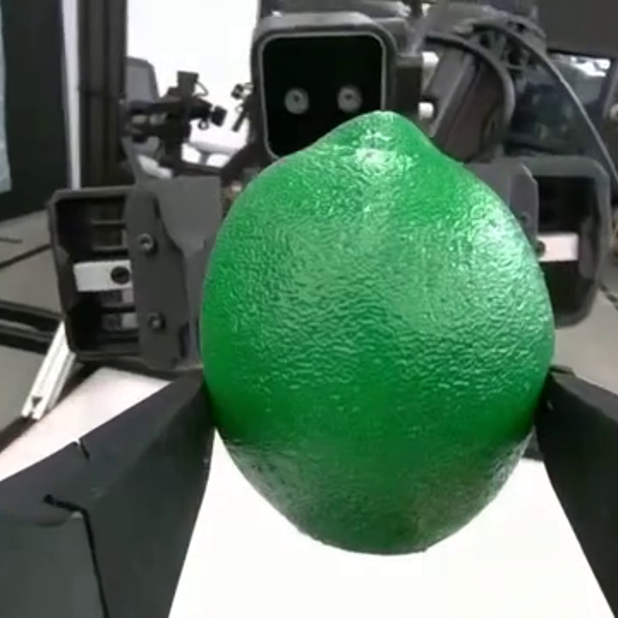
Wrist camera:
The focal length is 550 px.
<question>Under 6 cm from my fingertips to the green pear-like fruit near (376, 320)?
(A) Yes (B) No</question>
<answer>A</answer>
